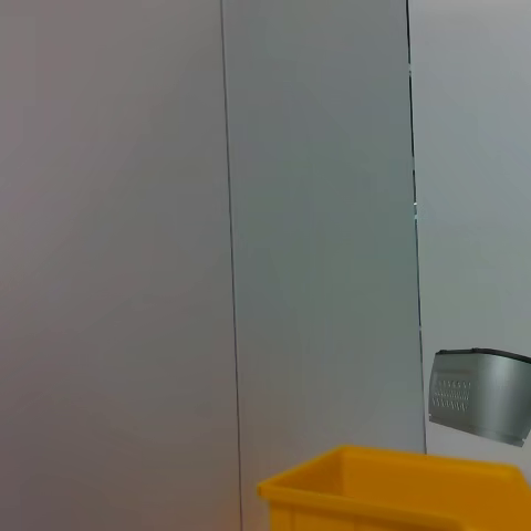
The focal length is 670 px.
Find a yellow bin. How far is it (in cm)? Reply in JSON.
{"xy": [355, 489], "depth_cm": 67.2}
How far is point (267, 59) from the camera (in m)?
0.694
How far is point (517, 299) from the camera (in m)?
0.918
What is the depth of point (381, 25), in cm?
91.0
